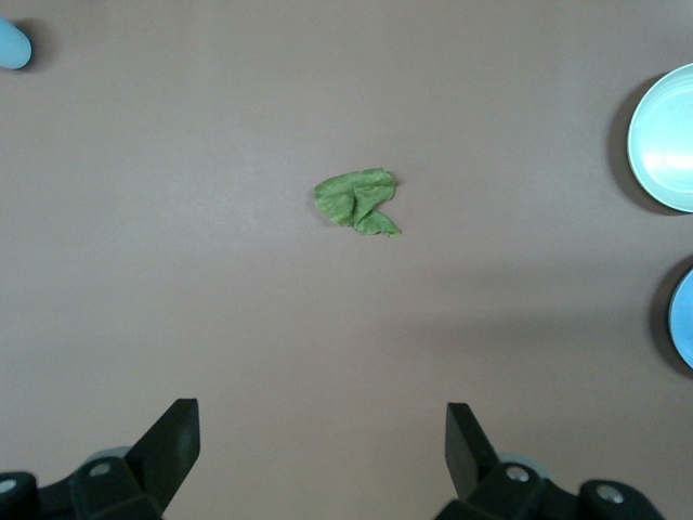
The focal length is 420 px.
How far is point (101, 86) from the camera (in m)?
0.63
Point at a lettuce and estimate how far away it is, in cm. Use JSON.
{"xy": [357, 203], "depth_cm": 60.3}
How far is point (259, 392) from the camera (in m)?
0.65
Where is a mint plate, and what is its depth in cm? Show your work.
Position in the image: (667, 151)
Edge pixels: (659, 78), (659, 202)
Size in the image = 202 − 78 = 124 px
Actual size ≈ 16.3 cm
Distance = focal length × actual size ÷ size in the image = 420 × 16.3 ÷ 124 = 55.2 cm
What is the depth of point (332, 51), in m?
0.60
